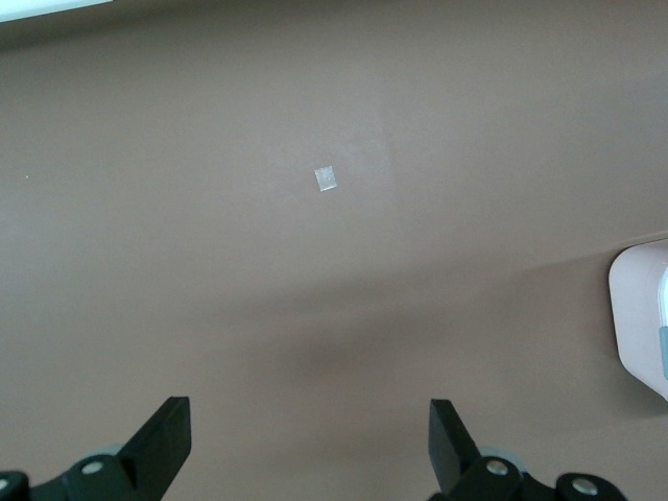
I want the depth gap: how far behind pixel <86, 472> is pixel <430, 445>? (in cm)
4.9 centimetres
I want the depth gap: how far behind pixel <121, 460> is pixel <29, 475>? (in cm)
36.3 centimetres
